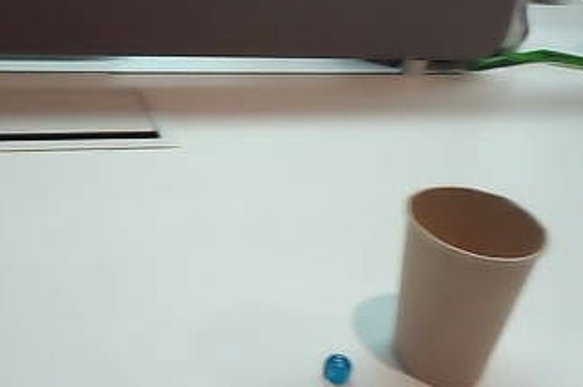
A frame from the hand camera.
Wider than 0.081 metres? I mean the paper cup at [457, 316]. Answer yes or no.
No

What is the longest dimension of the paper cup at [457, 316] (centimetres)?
10.7 centimetres

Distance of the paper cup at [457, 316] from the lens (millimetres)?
428 millimetres

